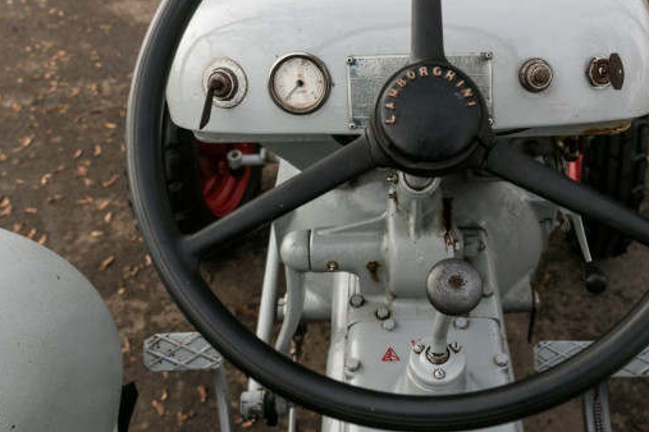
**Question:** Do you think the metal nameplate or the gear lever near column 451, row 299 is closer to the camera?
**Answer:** gear lever

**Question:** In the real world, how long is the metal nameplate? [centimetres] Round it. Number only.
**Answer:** 13

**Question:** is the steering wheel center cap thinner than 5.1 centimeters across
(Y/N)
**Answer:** N

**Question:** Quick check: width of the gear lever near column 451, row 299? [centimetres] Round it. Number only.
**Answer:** 4

